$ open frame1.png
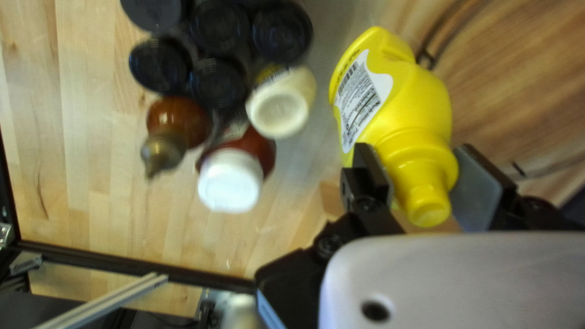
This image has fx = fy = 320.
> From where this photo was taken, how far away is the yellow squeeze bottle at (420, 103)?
154 mm
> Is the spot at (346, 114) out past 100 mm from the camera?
yes
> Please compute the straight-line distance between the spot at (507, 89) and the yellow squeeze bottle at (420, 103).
262 mm
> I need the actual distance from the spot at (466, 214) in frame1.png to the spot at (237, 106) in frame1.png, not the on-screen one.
196 mm
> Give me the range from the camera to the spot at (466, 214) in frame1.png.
142 mm
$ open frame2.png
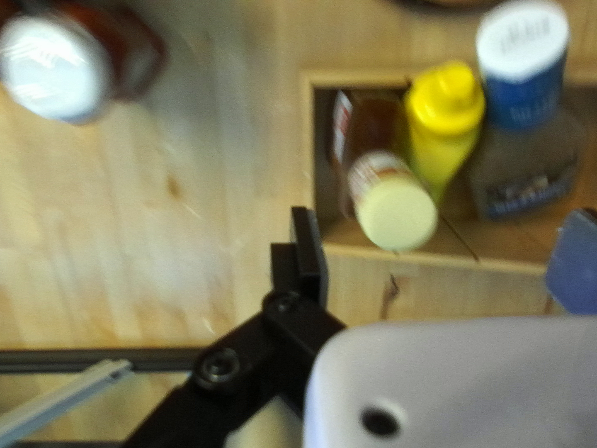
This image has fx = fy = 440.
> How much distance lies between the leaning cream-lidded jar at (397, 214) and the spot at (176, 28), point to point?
266 mm
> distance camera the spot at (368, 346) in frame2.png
89 mm
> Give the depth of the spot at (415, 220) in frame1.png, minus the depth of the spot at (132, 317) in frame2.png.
-350 mm
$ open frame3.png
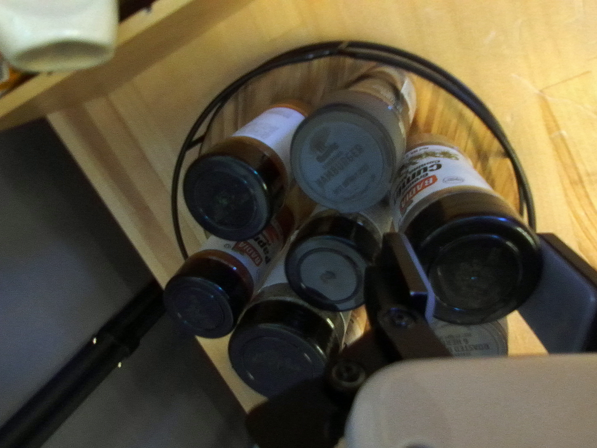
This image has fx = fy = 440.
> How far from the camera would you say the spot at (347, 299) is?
206 mm
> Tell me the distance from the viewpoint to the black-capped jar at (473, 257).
147 mm
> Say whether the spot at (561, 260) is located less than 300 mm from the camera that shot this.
yes
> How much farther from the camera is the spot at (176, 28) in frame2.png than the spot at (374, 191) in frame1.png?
228 mm
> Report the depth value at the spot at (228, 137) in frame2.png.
402 mm
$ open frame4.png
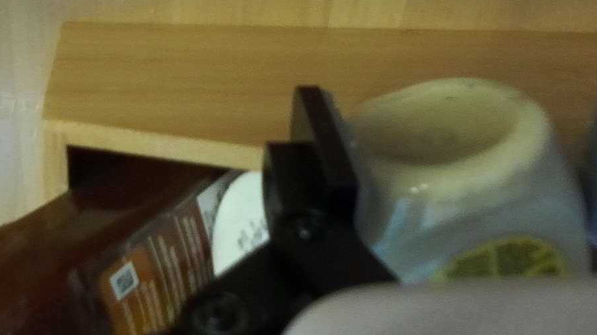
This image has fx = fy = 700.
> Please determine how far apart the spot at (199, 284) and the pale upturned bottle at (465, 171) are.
90 mm
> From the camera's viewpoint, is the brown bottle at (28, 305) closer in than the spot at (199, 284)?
yes
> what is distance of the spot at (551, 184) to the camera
164 mm
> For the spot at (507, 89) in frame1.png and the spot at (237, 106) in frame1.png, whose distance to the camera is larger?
the spot at (507, 89) in frame1.png
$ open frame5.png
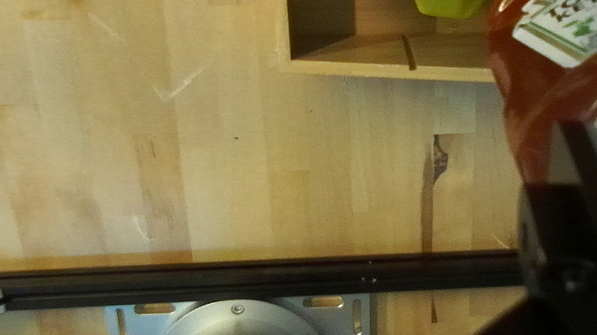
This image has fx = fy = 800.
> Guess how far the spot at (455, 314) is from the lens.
586 mm
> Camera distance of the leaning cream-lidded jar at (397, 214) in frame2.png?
208 mm
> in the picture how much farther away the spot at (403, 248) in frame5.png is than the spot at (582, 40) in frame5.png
397 mm
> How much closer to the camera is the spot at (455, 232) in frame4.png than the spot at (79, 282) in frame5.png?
413 mm
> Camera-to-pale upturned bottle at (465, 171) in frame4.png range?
162 mm
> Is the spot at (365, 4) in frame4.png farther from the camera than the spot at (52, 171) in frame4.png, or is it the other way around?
the spot at (365, 4) in frame4.png
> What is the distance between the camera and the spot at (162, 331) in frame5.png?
589 mm
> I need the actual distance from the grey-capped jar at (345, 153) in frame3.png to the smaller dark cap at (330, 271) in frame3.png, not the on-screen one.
60 mm
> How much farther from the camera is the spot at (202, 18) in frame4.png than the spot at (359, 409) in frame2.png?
167 mm
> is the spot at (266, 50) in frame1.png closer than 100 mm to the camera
no
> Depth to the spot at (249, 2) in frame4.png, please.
243 mm
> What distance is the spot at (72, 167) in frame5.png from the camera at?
554 mm
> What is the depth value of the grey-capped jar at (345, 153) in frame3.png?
167 mm
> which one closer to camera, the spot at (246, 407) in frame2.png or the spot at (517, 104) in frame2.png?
the spot at (246, 407) in frame2.png
